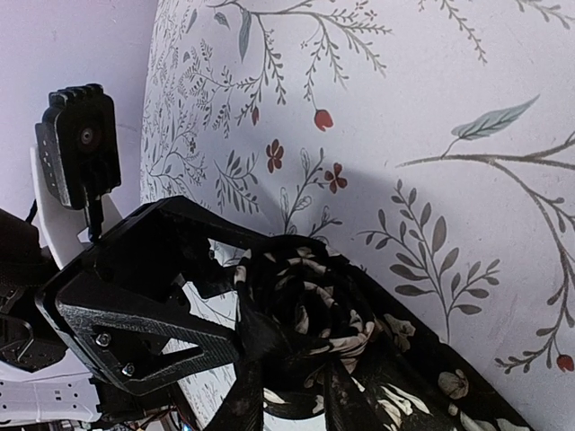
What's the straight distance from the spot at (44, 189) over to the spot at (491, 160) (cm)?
18.9 cm

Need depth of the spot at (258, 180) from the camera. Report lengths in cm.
17.3 cm

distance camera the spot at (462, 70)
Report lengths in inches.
3.0 in

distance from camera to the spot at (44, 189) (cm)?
12.2 cm

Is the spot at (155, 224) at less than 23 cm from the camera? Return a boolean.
true

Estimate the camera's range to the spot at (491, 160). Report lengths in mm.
74 mm

